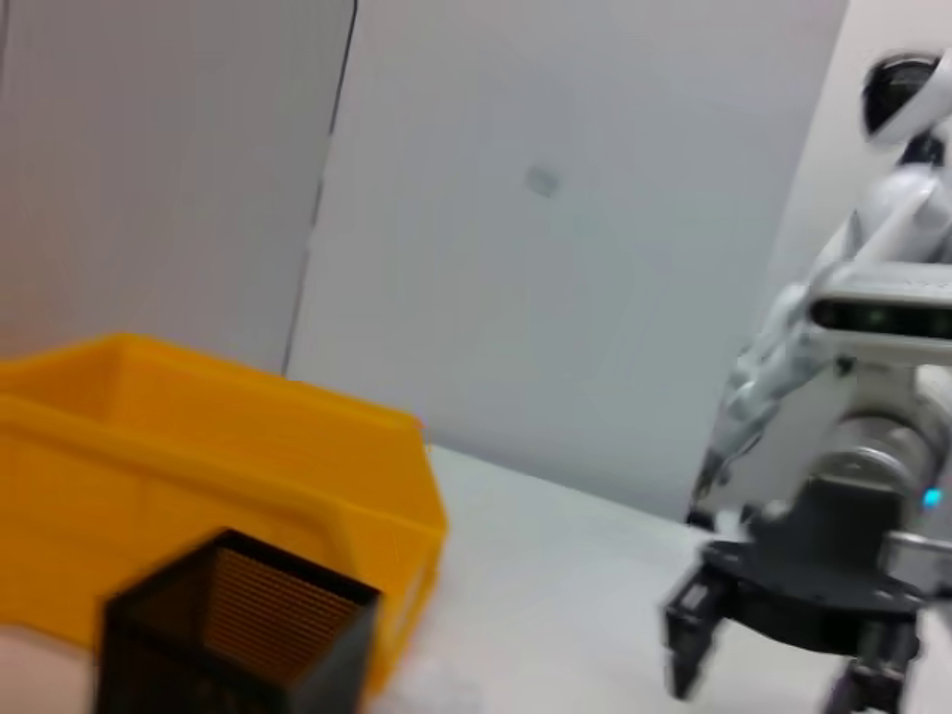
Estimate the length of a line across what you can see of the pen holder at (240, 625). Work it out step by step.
Real size ≈ 9.2 cm
Edge pixels: (104, 622), (374, 622)
Size in the image = 374 − 104 = 270 px
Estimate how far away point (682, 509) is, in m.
0.839
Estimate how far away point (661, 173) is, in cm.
77.4
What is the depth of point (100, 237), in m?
0.540
